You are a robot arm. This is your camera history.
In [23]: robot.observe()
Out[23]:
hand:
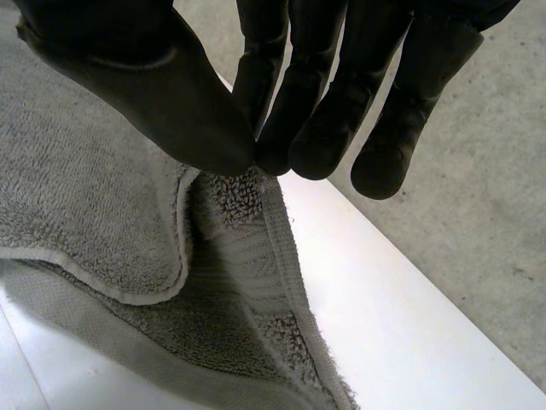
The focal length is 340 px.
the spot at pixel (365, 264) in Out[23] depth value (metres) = 0.474
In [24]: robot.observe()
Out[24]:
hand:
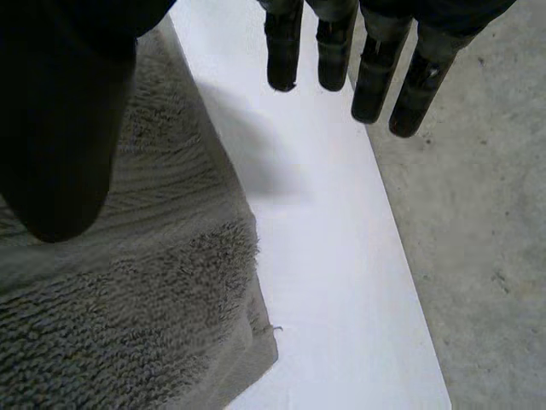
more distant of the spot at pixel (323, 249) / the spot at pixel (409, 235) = spot at pixel (409, 235)
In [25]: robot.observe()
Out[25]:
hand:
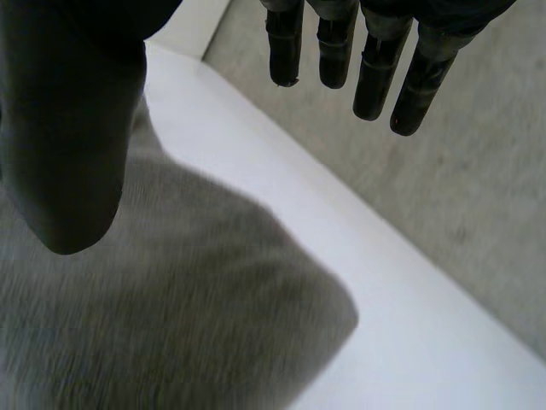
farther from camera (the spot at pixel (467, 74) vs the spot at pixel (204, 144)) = spot at pixel (467, 74)
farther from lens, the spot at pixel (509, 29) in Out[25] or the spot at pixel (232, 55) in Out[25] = spot at pixel (232, 55) in Out[25]
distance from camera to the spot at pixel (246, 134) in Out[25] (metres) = 0.599
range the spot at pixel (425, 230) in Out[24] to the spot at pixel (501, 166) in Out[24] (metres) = 0.126
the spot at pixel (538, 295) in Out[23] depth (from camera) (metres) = 0.496
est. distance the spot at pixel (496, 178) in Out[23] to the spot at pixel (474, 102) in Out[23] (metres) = 0.122
